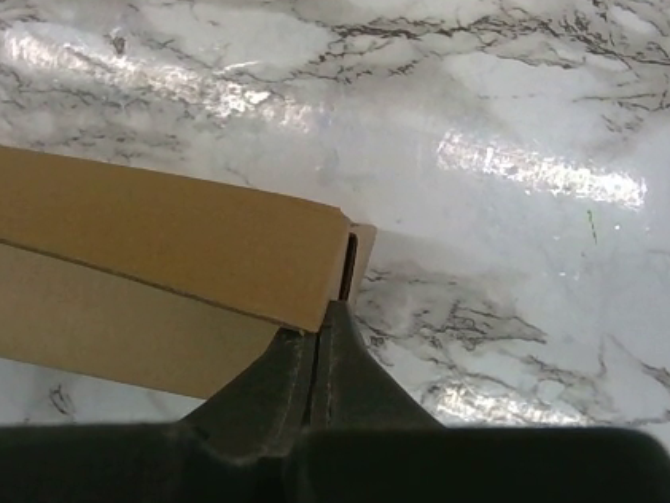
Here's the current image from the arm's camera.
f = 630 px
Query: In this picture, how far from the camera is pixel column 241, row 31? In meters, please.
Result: Around 0.25 m.
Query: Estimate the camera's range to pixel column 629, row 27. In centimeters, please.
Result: Around 23 cm.
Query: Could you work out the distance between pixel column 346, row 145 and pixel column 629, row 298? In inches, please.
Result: Around 5 in.
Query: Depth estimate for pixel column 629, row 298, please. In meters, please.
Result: Around 0.24 m.
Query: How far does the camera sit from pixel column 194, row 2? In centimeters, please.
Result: Around 25 cm.
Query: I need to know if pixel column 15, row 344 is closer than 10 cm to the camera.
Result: No.
